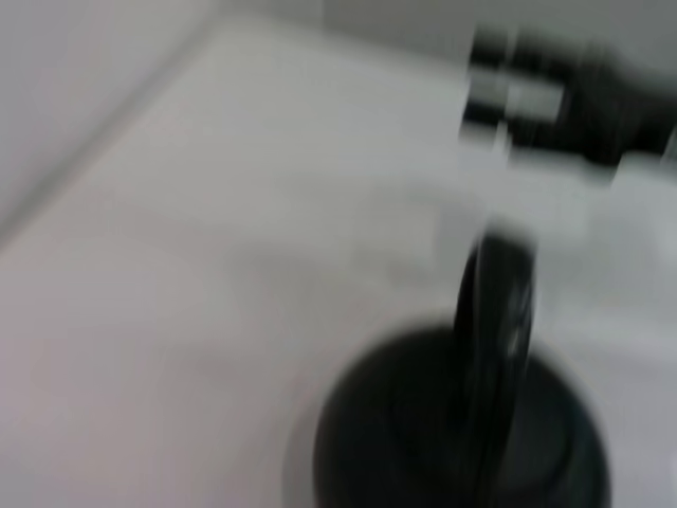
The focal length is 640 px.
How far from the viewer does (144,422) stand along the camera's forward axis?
1.386 feet

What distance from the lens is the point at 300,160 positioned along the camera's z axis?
0.637 metres

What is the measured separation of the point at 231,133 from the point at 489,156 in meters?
0.267

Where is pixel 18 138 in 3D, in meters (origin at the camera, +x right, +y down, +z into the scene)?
(-0.260, -0.099, 0.542)

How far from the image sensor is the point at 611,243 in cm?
59.5

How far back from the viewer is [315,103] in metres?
0.712

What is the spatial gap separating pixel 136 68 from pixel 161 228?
0.715 ft

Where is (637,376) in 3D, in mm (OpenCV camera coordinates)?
(231, 90, 491)

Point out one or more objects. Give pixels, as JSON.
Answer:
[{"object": "handle", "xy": [495, 318]}, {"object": "teapot", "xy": [455, 423]}]

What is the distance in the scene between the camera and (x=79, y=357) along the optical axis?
0.452m

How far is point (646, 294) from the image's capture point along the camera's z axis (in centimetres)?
55.4

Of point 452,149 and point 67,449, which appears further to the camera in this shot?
point 452,149

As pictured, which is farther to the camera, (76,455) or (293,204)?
(293,204)

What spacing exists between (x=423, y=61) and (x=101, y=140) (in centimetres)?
39.9

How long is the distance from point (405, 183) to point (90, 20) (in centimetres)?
32.5

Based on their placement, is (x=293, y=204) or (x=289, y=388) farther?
(x=293, y=204)

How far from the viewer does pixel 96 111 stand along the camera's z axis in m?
0.629

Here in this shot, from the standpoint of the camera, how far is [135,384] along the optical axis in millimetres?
441
